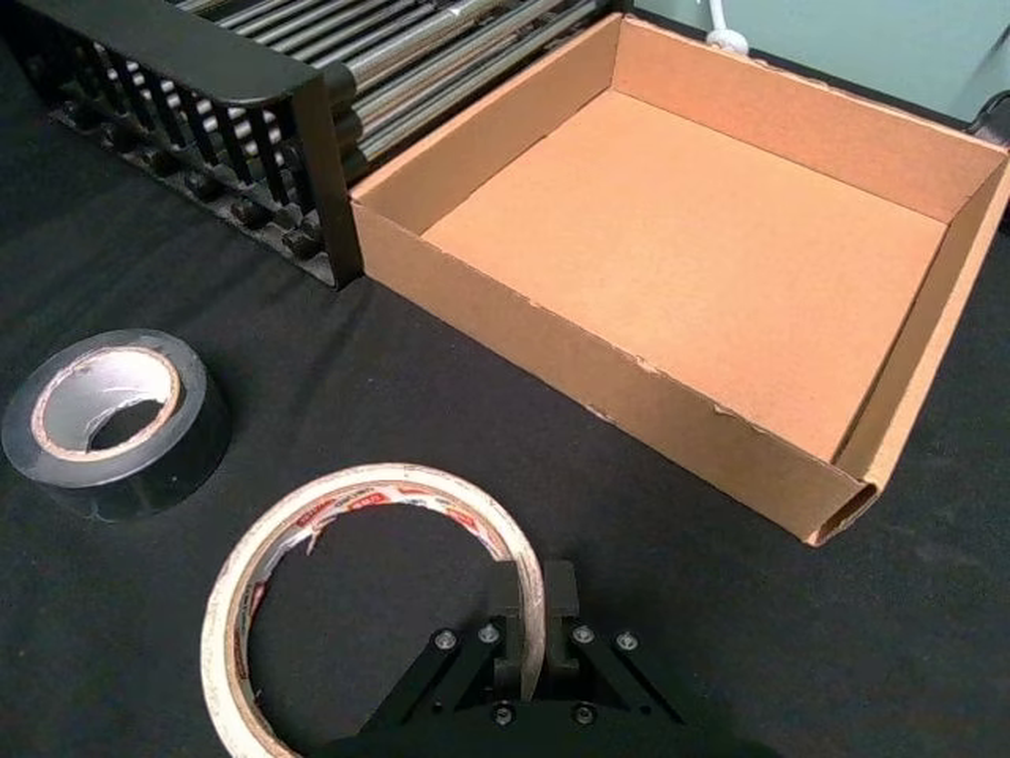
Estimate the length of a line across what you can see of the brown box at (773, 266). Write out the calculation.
Actual size ≈ 20.2 cm
Endpoints: (491, 94), (937, 366)
Size in pixels = sqrt((937 - 491)^2 + (366 - 94)^2) = 522 px
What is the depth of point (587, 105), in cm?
34.0
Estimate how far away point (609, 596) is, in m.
0.182
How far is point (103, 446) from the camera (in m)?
0.211
